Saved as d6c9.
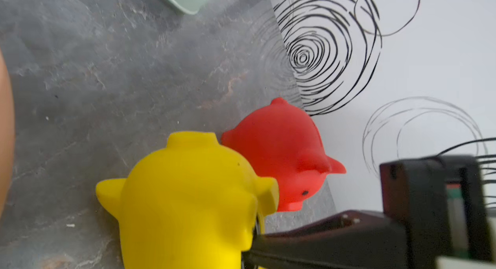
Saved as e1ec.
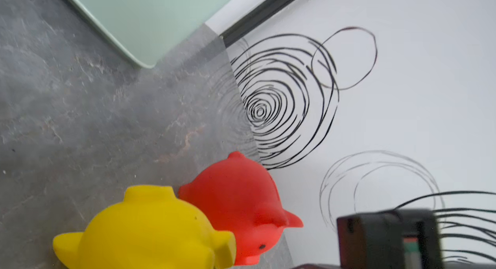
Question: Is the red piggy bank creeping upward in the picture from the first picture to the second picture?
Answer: no

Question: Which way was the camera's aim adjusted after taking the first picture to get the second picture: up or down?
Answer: up

